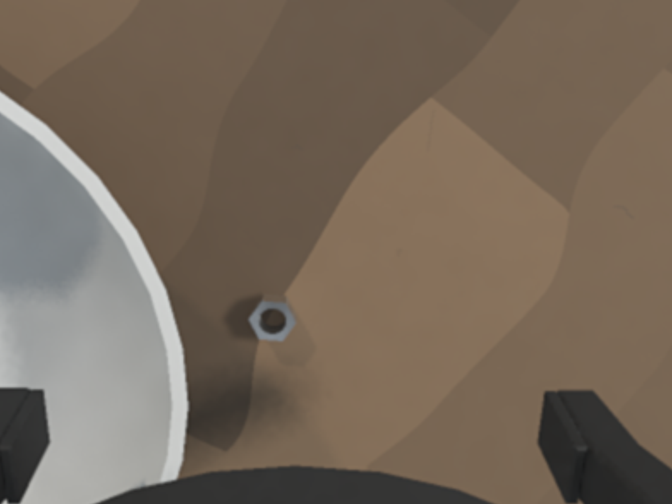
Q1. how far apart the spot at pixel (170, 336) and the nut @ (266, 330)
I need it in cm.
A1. 4.1 centimeters

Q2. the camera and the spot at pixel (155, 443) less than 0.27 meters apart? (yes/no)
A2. Yes

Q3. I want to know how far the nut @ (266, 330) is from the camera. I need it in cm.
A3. 19.0 centimeters

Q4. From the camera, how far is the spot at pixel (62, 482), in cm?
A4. 18.8 centimeters

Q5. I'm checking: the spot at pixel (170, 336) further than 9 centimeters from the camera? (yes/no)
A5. Yes

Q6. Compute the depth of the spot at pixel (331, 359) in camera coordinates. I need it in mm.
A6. 196 millimeters

